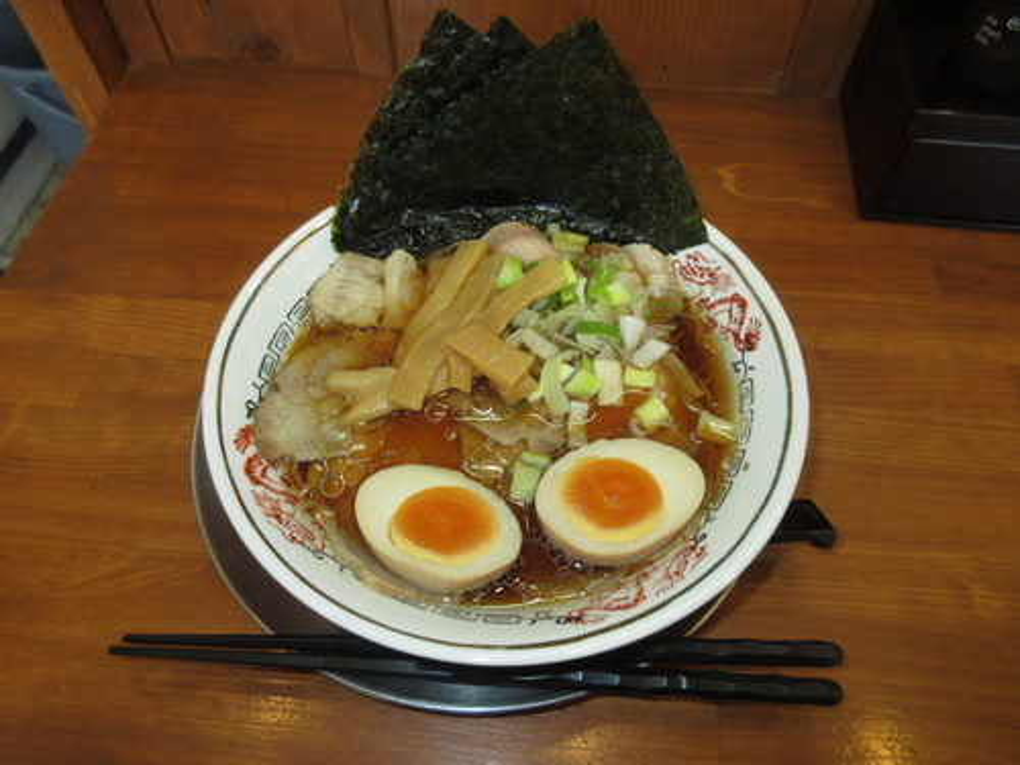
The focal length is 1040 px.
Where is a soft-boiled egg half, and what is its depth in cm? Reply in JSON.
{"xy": [619, 498], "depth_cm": 34.1}
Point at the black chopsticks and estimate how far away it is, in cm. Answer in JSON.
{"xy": [576, 678], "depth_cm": 33.2}
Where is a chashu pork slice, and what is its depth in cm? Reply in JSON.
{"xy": [309, 402], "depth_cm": 36.8}
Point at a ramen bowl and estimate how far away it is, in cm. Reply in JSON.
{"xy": [539, 623], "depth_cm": 31.9}
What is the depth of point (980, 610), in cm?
37.4
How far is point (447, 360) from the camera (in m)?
0.37
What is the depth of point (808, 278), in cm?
46.3
